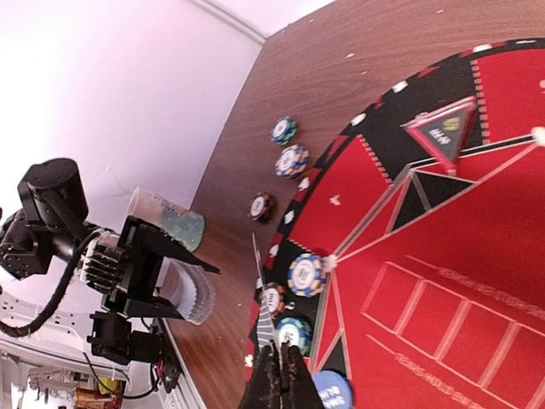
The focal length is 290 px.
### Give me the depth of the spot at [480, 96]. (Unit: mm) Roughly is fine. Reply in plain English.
The spot at [480, 96] lies at roughly 182 millimetres from the camera.

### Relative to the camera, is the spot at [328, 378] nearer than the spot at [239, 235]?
Yep

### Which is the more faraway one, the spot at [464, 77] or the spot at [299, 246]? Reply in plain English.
Between the spot at [299, 246] and the spot at [464, 77], the one that lies farther from the camera is the spot at [299, 246].

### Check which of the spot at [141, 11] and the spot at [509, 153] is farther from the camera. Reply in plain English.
Between the spot at [141, 11] and the spot at [509, 153], the greater distance from the camera belongs to the spot at [141, 11].

